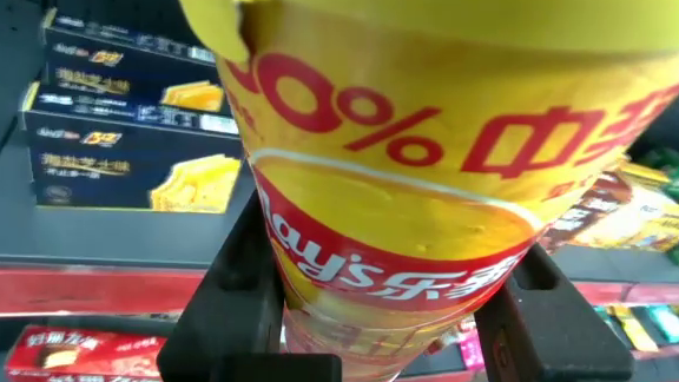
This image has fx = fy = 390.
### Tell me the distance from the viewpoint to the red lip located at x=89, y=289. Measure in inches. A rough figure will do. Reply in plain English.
The distance between the lens and the red lip located at x=89, y=289 is 12 inches.

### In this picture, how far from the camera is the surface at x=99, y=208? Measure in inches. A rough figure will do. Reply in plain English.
From the look of it, the surface at x=99, y=208 is 14 inches from the camera.

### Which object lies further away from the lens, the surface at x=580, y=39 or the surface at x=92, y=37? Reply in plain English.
Comparing the surface at x=580, y=39 with the surface at x=92, y=37, the object at greater depth is the surface at x=92, y=37.

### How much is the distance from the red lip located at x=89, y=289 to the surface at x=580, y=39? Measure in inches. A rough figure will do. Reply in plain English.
In the real scene, the red lip located at x=89, y=289 and the surface at x=580, y=39 are separated by 15 inches, point to point.

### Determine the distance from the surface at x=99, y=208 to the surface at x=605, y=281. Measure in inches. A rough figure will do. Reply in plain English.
The Euclidean distance from the surface at x=99, y=208 to the surface at x=605, y=281 measures 28 inches.

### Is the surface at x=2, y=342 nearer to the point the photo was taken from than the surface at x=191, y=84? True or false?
False

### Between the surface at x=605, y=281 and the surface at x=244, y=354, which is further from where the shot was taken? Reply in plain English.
Seen from the camera, of the surface at x=244, y=354 and the surface at x=605, y=281 the further one is the surface at x=605, y=281.

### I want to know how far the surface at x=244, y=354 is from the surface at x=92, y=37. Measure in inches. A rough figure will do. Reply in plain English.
As the crow flies, the surface at x=244, y=354 to the surface at x=92, y=37 is 15 inches.

